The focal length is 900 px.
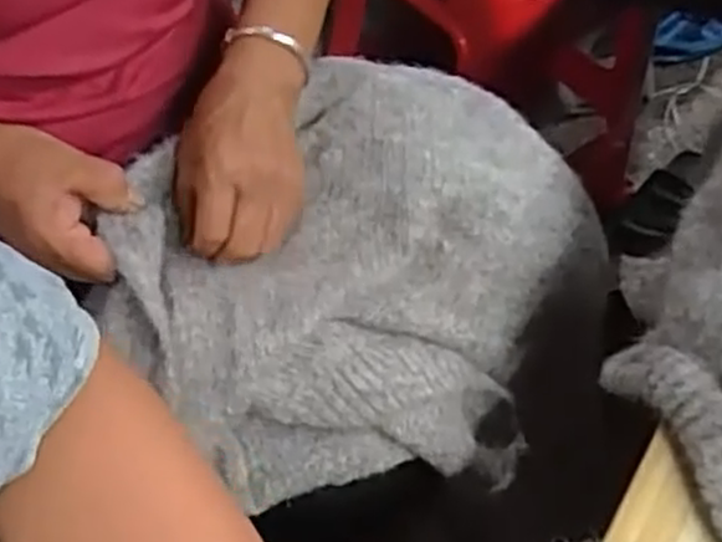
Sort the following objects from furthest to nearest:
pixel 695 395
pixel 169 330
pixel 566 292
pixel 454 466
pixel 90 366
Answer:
pixel 566 292 → pixel 454 466 → pixel 169 330 → pixel 695 395 → pixel 90 366

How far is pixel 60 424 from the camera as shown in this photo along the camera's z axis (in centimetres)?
31.2

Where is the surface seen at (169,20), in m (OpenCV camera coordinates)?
(-0.127, -0.165, 0.586)

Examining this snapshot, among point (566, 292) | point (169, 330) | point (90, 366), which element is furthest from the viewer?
point (566, 292)

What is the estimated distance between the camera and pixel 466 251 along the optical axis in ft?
1.932

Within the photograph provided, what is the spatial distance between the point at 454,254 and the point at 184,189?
0.585 feet

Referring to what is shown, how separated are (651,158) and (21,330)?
1.404 meters

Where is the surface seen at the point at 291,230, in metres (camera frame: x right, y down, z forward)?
(-0.045, -0.025, 0.563)

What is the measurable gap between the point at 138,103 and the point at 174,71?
0.039m

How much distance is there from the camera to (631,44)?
1506 mm

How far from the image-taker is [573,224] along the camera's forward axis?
0.626 metres

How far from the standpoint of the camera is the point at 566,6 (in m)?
1.062

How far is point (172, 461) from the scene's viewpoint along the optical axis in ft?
1.021

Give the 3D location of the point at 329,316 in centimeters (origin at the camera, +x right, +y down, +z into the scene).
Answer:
(-1.9, 2.7, 53.3)

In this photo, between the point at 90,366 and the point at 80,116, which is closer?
the point at 90,366

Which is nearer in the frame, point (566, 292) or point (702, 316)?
point (702, 316)

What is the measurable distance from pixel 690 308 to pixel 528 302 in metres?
0.141

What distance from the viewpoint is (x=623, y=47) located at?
1.515 meters

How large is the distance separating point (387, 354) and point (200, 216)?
14.0 cm

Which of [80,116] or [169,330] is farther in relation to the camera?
[80,116]

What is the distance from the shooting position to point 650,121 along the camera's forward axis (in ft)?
5.303

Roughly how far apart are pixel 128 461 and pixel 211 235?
23.3cm

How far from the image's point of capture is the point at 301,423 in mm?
527
